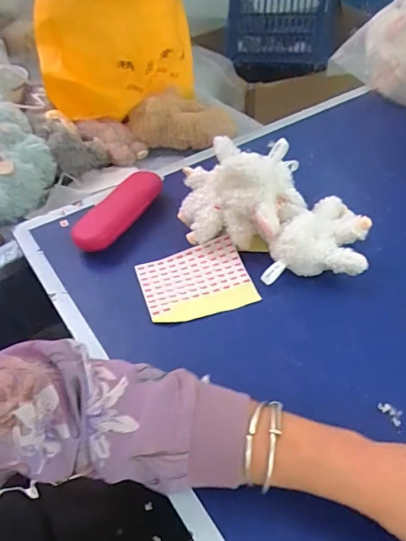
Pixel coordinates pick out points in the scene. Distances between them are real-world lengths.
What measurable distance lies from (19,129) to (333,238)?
45.0cm

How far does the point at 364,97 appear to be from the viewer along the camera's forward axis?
78.0 centimetres

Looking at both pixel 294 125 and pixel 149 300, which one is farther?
pixel 294 125

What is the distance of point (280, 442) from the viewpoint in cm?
30.4

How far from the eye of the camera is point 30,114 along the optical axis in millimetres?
665

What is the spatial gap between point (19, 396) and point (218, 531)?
182 millimetres

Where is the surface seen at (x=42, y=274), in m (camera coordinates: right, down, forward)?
(-0.186, 0.005, 0.509)

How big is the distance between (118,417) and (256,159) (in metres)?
0.321

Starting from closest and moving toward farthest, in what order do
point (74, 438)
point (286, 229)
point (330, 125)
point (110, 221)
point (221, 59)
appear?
1. point (74, 438)
2. point (286, 229)
3. point (110, 221)
4. point (330, 125)
5. point (221, 59)

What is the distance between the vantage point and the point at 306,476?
0.972 ft

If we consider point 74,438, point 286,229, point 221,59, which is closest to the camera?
point 74,438

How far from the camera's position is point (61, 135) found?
0.646 m

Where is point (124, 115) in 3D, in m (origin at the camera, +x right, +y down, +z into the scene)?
(-0.129, -0.252, 0.735)

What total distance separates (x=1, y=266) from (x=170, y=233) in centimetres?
22.5

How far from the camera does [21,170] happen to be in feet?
1.957

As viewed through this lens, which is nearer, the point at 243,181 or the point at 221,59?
the point at 243,181

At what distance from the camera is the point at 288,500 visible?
32.6 cm

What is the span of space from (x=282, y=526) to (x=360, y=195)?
434 mm

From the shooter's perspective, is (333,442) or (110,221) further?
(110,221)

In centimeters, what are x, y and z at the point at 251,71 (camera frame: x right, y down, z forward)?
(14.2, -58.0, 132.4)

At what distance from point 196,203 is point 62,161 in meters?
0.240

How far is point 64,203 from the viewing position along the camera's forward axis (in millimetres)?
598

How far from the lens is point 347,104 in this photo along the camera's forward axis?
0.767m
